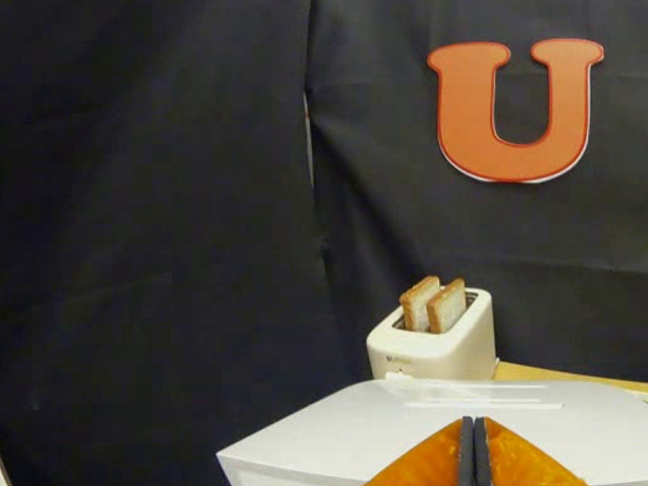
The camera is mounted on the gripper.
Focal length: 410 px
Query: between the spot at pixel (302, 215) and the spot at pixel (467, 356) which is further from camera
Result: spot at pixel (302, 215)
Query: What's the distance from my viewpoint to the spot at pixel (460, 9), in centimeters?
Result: 61.0
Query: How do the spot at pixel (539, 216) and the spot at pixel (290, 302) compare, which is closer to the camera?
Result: spot at pixel (539, 216)
